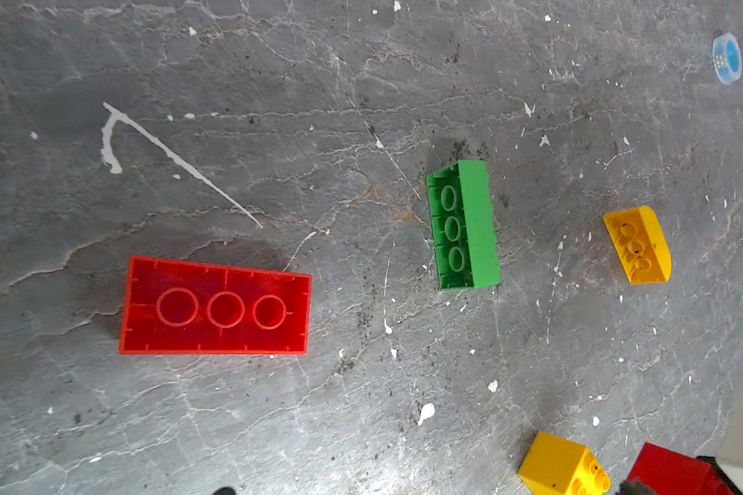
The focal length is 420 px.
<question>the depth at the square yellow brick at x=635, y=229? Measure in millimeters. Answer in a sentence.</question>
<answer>In camera coordinates, the square yellow brick at x=635, y=229 has a depth of 331 mm.</answer>
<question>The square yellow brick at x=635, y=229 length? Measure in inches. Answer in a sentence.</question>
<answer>The span of the square yellow brick at x=635, y=229 along its longest direction is 2.5 in.</answer>
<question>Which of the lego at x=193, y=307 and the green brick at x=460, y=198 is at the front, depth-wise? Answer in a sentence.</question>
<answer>Looking at the lego at x=193, y=307 and the green brick at x=460, y=198, the camera sits closer to the lego.</answer>
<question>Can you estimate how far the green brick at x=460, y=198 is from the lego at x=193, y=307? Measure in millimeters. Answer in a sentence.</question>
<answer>The direct distance between the lego at x=193, y=307 and the green brick at x=460, y=198 works out to 135 mm.</answer>
